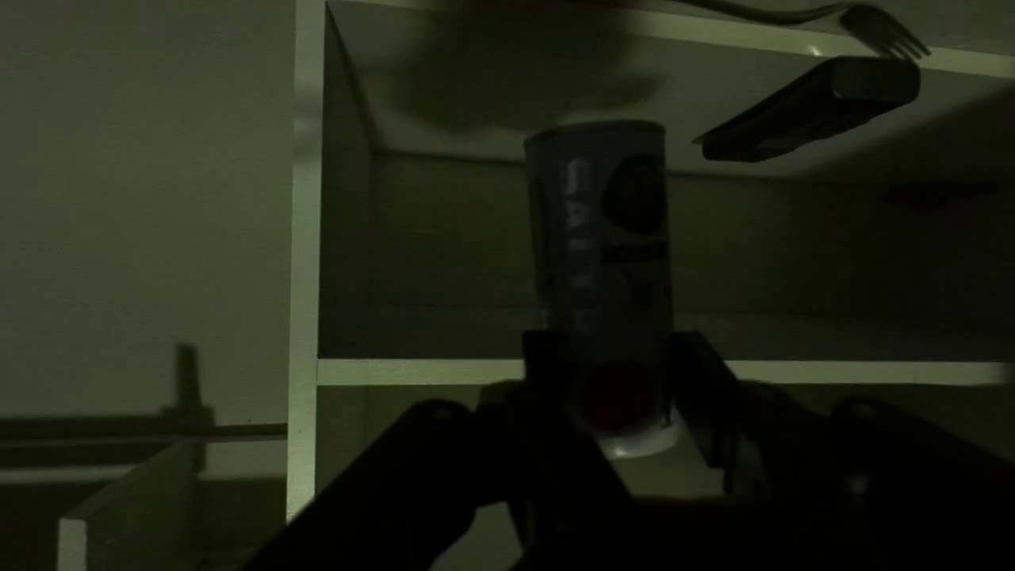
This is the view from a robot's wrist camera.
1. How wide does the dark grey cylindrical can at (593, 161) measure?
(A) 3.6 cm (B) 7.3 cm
A
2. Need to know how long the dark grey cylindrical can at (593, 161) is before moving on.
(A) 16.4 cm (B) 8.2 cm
B
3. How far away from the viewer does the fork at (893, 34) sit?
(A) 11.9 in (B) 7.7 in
A
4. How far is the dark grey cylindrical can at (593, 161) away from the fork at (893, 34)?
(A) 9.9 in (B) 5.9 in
A
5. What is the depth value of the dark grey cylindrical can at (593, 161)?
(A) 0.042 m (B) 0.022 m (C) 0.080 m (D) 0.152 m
D
